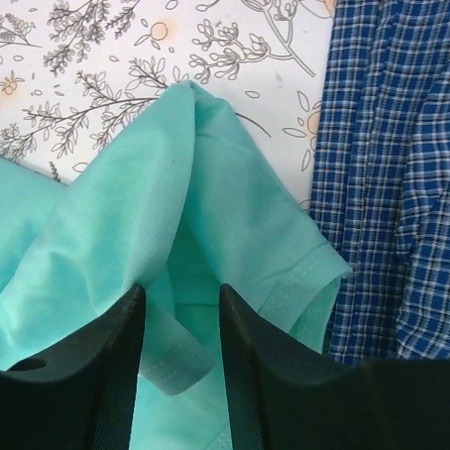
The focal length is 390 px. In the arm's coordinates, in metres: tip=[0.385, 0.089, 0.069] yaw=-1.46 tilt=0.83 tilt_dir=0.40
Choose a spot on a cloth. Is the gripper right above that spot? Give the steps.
Cloth: pixel (407, 190)
Going straight down, the gripper lands at: (201, 278)
Offset right in the picture ≈ 0.083 m
Offset up in the picture ≈ 0.039 m
Picture right, in the arm's axes = (cos(yaw), sin(yaw)) = (cos(-1.46), sin(-1.46)) = (0.111, -0.994)
Picture up, in the arm's axes = (-sin(yaw), cos(yaw)) = (0.994, 0.111)
Move = offset right · picture right + offset up · picture up = 0.083 · (0.111, -0.994) + 0.039 · (0.994, 0.111) = (0.048, -0.078) m
New position = tip + move = (0.385, 0.089) + (0.048, -0.078) = (0.433, 0.011) m
Length of the move = √(0.048² + (-0.078)²) = 0.092 m
Lined up (within 0.02 m)? 0.092 ≥ 0.02, so no
